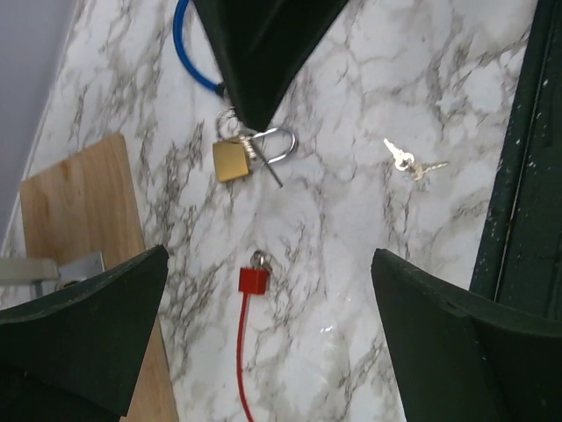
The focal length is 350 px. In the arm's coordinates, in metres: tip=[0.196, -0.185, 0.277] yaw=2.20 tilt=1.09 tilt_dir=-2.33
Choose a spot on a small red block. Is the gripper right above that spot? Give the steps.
Small red block: pixel (252, 283)
Where the gripper would land: (353, 270)
Offset right in the image ≈ -0.117 m
Offset up in the image ≈ -0.013 m
Image right, in the arm's axes = (cos(yaw), sin(yaw)) = (cos(2.20), sin(2.20)) = (-0.589, 0.808)
Image up, in the arm's axes = (-sin(yaw), cos(yaw)) = (-0.808, -0.589)
Move = offset right * image right + offset up * image up = -0.117 * (-0.589, 0.808) + (-0.013) * (-0.808, -0.589) = (0.079, -0.087) m
Goal = tip + move = (0.196, -0.185) + (0.079, -0.087) = (0.275, -0.272) m
Distance to move = sqrt(0.079^2 + (-0.087)^2) = 0.118 m
Lined up (within 0.02 m)? 0.118 >= 0.02, so no
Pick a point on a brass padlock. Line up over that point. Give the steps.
Brass padlock: pixel (231, 158)
Where the gripper would land: (353, 270)
Offset right in the image ≈ -0.150 m
Offset up in the image ≈ 0.146 m
Image right, in the arm's axes = (cos(yaw), sin(yaw)) = (cos(2.20), sin(2.20)) = (-0.589, 0.808)
Image up, in the arm's axes = (-sin(yaw), cos(yaw)) = (-0.808, -0.589)
Move = offset right * image right + offset up * image up = -0.150 * (-0.589, 0.808) + 0.146 * (-0.808, -0.589) = (-0.030, -0.207) m
Goal = tip + move = (0.196, -0.185) + (-0.030, -0.207) = (0.166, -0.392) m
Distance to move = sqrt((-0.030)^2 + (-0.207)^2) = 0.209 m
Lined up before moving (within 0.02 m)? 0.209 >= 0.02, so no
